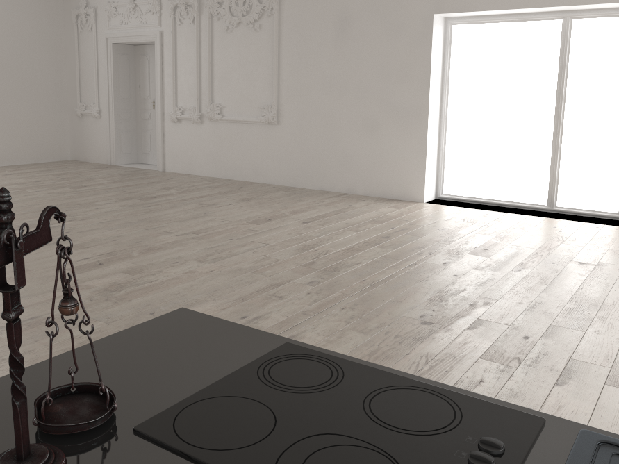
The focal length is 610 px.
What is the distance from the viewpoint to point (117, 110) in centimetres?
1208

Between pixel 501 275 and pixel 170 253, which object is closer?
pixel 501 275

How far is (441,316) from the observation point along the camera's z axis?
14.3ft

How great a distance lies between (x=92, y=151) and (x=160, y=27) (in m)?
3.19

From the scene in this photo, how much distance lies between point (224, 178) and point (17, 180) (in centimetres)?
341

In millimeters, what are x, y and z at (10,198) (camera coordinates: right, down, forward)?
(-458, -51, 925)

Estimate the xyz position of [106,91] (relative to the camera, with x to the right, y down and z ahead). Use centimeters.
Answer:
(-404, -280, 1197)

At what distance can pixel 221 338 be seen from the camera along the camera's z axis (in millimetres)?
1611

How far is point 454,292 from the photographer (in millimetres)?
4872

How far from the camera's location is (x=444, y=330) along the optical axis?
4.08m

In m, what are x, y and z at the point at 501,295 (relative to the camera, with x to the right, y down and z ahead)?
(1.48, 0.48, 4.82)

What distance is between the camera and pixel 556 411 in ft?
10.2

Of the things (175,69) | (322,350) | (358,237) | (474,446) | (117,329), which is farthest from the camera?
(175,69)

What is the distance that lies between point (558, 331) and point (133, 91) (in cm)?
1037

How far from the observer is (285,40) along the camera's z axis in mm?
9539

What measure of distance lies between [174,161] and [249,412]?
34.5 ft

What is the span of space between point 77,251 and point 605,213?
632 centimetres

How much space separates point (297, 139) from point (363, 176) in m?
1.30

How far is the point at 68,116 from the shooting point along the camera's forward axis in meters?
12.8

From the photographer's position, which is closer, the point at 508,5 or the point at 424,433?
the point at 424,433

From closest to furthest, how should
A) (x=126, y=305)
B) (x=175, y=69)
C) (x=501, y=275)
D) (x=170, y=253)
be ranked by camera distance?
(x=126, y=305)
(x=501, y=275)
(x=170, y=253)
(x=175, y=69)

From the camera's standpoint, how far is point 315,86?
370 inches

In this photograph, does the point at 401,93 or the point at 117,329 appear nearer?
the point at 117,329
